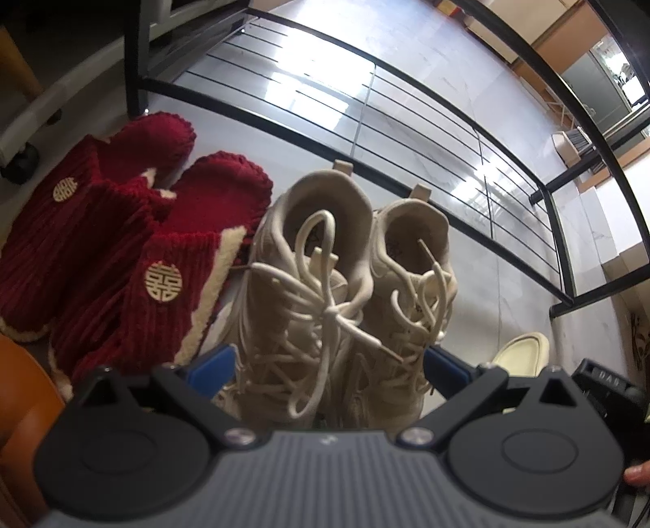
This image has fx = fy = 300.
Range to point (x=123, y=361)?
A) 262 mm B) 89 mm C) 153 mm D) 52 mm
C
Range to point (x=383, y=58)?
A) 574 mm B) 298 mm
A
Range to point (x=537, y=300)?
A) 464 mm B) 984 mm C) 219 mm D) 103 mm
A
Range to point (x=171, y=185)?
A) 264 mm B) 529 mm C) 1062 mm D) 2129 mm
A
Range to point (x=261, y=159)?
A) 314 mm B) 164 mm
A
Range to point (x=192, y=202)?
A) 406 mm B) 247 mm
B
